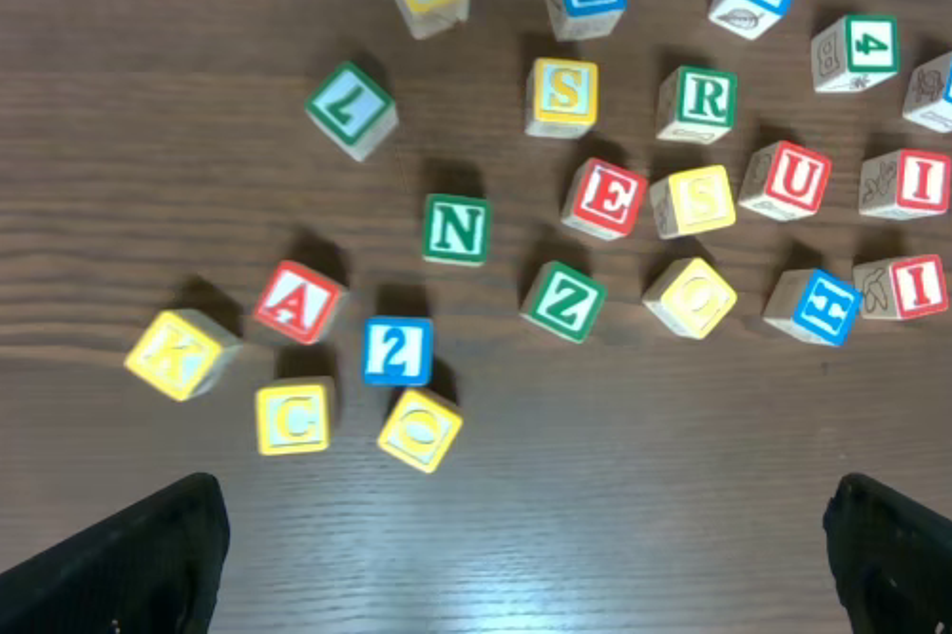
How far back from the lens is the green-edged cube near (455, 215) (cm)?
28.6 centimetres
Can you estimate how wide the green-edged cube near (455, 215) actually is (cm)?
3.0 centimetres
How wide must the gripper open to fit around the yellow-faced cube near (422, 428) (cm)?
3.1 centimetres
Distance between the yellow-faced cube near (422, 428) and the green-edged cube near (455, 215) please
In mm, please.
99 millimetres
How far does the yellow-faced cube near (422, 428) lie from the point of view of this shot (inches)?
11.2 inches
